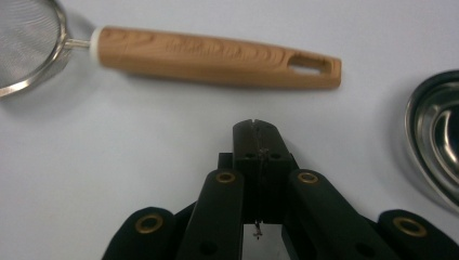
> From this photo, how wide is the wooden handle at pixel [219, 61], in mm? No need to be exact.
23 millimeters.
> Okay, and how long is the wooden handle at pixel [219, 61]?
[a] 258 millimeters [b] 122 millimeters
b
